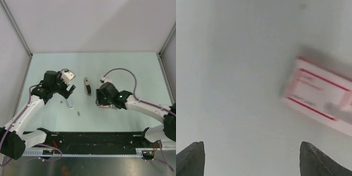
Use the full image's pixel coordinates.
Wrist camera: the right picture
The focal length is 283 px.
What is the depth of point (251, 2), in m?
0.227
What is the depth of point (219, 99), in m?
0.253
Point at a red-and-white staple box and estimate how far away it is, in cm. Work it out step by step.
Pixel: (330, 95)
Edge pixels: (318, 121), (339, 75)
Size in the image = sqrt((339 - 318)^2 + (121 - 75)^2) = 51 px
Actual size ≈ 3.8 cm
Depth = focal length * actual size / size in the image = 283 * 3.8 / 51 = 21.1 cm
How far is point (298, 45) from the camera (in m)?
0.222
